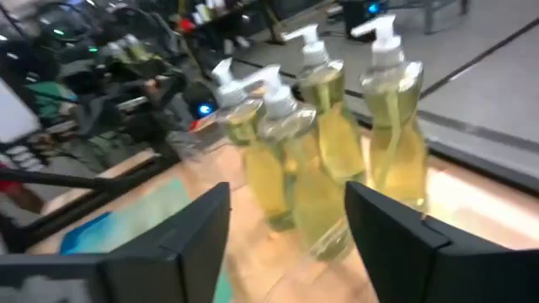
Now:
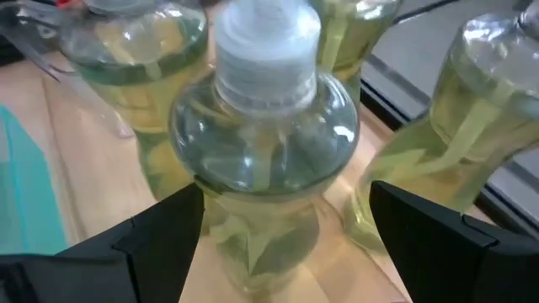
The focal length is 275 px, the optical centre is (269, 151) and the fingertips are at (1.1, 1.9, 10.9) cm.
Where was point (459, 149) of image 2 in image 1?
[396, 124]
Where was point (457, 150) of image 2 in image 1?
[396, 124]
